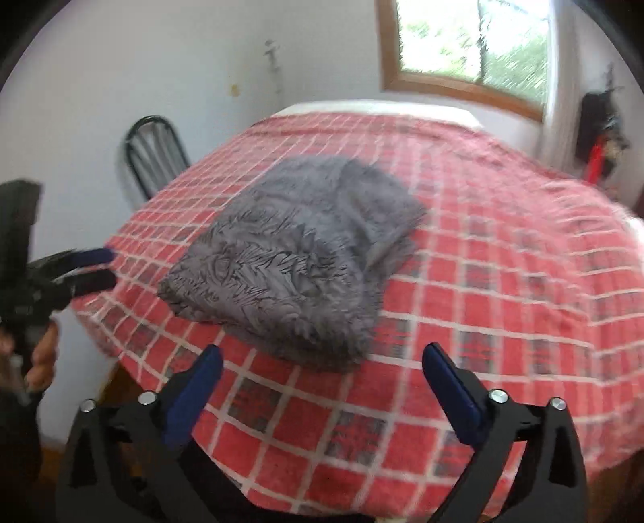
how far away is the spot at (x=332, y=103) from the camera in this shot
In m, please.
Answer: Somewhere near 1.129 m.
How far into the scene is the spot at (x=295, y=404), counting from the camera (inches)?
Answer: Maybe 7.8 in.
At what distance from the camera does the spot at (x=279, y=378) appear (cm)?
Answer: It's roughly 21.6 cm from the lens.
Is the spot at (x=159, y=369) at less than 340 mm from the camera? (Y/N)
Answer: Y.
